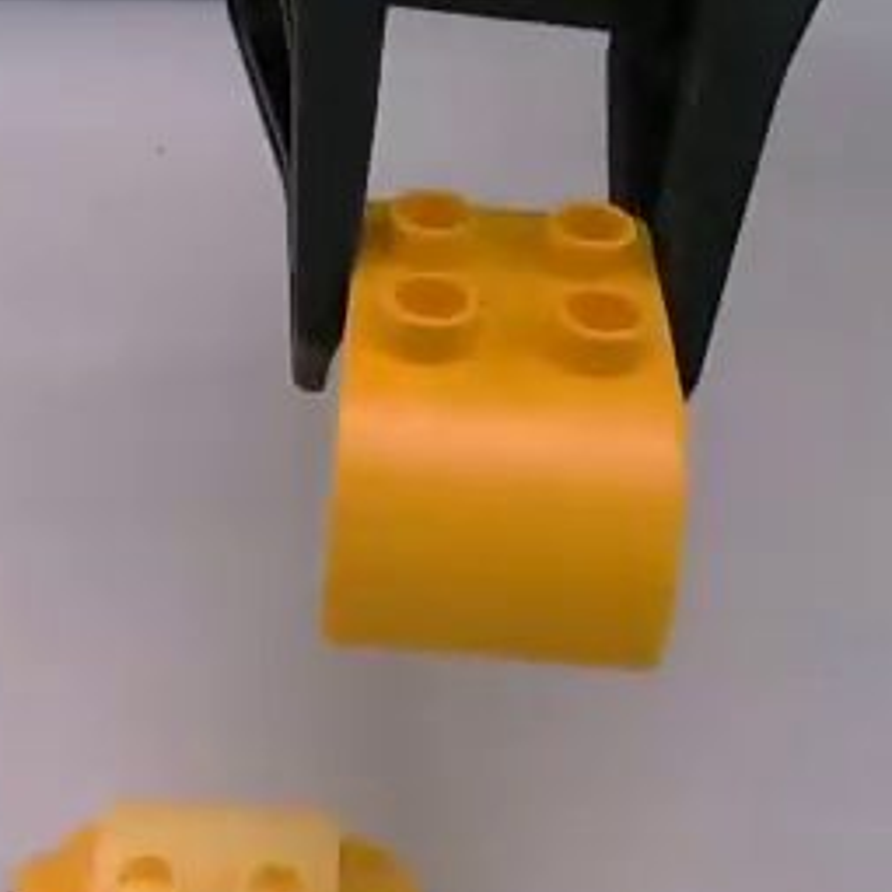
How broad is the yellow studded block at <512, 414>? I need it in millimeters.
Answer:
30
